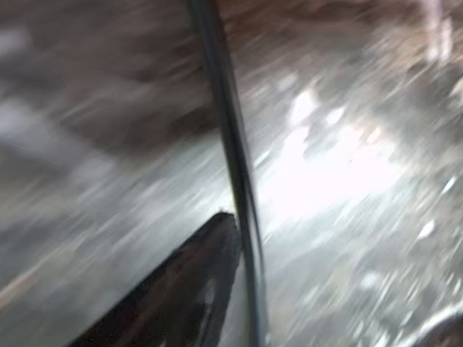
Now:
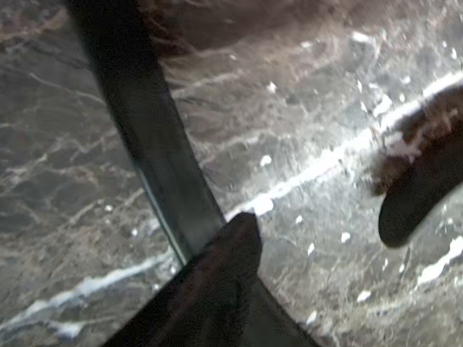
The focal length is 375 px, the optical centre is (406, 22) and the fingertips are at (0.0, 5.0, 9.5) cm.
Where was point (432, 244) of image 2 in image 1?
out of view
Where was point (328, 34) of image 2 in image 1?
[336, 282]
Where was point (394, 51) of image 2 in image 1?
[402, 289]
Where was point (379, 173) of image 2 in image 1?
out of view
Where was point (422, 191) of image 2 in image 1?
out of view
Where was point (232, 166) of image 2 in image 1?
out of view
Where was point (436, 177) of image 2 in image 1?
out of view
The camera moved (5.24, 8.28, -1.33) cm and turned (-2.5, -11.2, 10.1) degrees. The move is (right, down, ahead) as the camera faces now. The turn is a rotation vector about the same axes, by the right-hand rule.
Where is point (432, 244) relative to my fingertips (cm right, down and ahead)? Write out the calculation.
In image 1: out of view, so can't triangulate
Depth ≈ 19.3 cm
Right of the camera ≈ 1.3 cm
Down from the camera ≈ 10.7 cm
Offset = (right, down, depth) - fingertips = (1.3, 10.7, 19.3) - (0.0, 5.0, 9.5) = (1.3, 5.7, 9.8) cm
If I closed now, would that point be between the fingertips? no
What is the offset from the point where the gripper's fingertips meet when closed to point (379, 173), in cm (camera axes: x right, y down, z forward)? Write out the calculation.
In image 1: out of view, so can't triangulate
Depth ≈ 17.9 cm
Right of the camera ≈ -1.3 cm
Down from the camera ≈ 6.8 cm
Offset = (right, down, depth) - fingertips = (-1.3, 6.8, 17.9) - (0.0, 5.0, 9.5) = (-1.3, 1.8, 8.4) cm
If I closed now, would that point be between the fingertips? no
